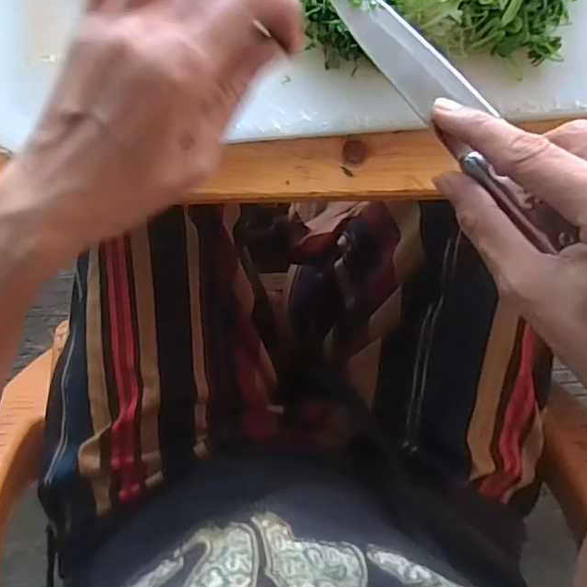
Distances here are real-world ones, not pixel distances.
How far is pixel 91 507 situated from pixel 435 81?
0.424 m

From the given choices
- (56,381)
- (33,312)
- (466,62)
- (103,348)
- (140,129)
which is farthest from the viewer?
(33,312)

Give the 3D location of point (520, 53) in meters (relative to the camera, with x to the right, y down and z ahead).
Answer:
(0.114, -0.126, 0.294)

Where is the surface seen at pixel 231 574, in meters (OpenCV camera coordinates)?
(-0.031, 0.124, 0.260)

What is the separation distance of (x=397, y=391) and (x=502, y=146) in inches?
11.59

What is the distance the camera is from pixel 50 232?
193mm

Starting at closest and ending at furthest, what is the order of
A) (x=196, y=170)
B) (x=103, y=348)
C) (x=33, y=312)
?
(x=196, y=170), (x=103, y=348), (x=33, y=312)

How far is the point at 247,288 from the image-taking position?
1.608ft

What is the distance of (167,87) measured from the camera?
17.5 centimetres

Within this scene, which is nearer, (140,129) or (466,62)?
(140,129)

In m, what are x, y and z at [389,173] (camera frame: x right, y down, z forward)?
(0.049, -0.066, 0.300)

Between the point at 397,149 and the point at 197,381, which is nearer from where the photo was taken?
the point at 397,149

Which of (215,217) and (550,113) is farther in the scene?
(215,217)

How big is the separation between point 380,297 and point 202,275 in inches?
6.18

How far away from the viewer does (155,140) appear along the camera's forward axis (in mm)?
187

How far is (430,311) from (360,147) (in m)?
0.215

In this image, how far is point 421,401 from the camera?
0.484 m

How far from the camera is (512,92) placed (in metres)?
0.297

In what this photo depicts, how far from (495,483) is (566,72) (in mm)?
325

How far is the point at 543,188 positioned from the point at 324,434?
0.318 meters

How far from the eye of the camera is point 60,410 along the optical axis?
19.33 inches

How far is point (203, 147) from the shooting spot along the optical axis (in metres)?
0.205

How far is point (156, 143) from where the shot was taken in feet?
0.616
